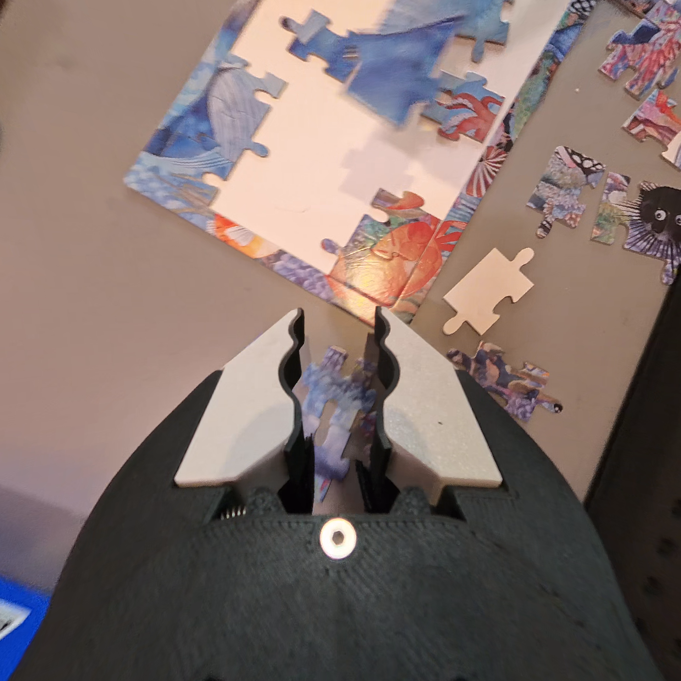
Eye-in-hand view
nearer of pixel <593, 51> and pixel <562, 619> - Pixel <562, 619>.
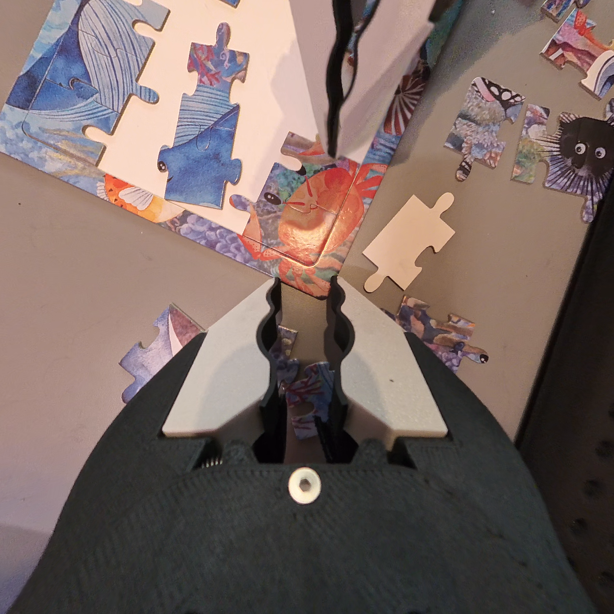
nearer of pixel <233, 337> and pixel <187, 242> - Pixel <233, 337>.
